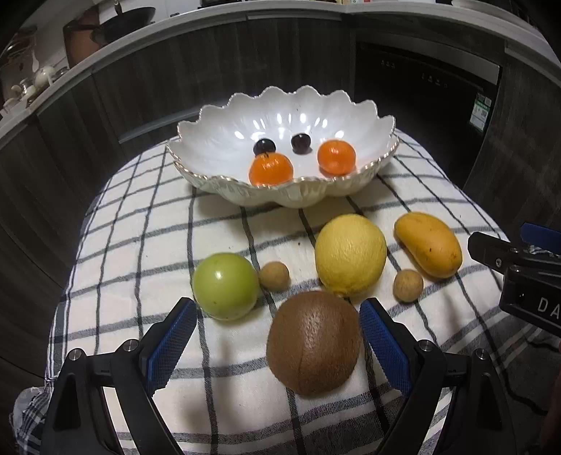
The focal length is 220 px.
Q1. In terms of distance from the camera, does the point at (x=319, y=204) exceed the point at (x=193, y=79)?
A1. no

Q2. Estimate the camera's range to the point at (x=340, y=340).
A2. Along the camera's viewing axis, the point at (x=340, y=340) is 10.4 cm out.

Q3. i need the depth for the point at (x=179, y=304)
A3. From where the picture was taken, the point at (x=179, y=304) is about 9.7 cm away.

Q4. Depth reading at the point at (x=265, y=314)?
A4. The z-distance from the camera to the point at (x=265, y=314) is 16.2 cm.

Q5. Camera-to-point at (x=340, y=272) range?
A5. The distance from the camera to the point at (x=340, y=272) is 13.9 cm.

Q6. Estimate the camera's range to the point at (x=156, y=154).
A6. The camera sees the point at (x=156, y=154) at a depth of 37.0 cm.

